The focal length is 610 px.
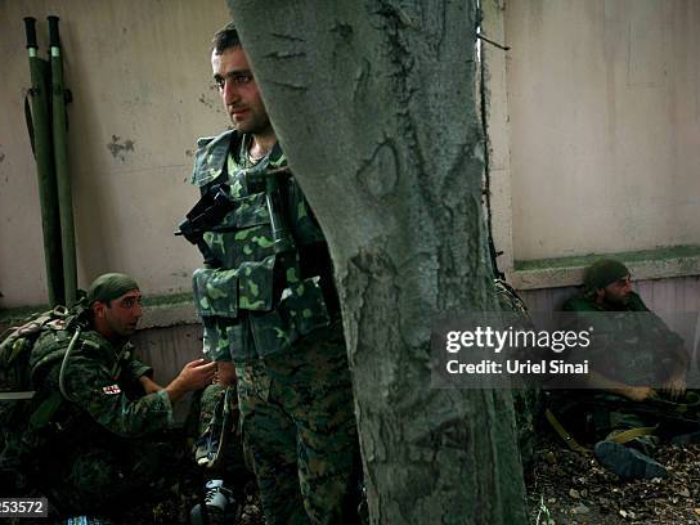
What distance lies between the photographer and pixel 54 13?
3.41 m

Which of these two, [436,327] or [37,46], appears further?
[37,46]

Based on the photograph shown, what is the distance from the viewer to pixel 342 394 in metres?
1.86

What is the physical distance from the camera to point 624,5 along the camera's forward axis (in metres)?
3.65

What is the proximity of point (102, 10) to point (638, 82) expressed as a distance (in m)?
3.18

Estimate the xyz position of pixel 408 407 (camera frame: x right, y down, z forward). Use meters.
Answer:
(0.10, 0.25, 1.04)

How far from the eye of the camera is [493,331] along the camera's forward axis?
1.08 metres

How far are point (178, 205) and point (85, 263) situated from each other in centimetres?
64

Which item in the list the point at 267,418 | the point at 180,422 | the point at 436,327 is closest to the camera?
the point at 436,327

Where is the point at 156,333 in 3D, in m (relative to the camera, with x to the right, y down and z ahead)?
(-1.12, 0.41, 3.56)

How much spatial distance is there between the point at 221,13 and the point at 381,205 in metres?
2.89

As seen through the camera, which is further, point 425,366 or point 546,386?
point 546,386

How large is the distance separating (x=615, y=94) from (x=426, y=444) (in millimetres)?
3344

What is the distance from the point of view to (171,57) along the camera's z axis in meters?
3.45

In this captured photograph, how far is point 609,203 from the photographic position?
3.82m

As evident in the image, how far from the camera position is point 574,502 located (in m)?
2.87

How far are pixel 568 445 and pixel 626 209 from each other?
60.4 inches

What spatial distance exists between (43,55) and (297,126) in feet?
10.2

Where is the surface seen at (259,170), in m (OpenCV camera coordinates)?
(-0.27, -0.27, 1.80)

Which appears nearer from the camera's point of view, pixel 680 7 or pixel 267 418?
pixel 267 418

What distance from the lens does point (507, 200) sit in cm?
360

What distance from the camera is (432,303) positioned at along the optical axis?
3.26 feet

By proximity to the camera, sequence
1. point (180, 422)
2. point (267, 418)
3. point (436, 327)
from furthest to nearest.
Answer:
1. point (180, 422)
2. point (267, 418)
3. point (436, 327)
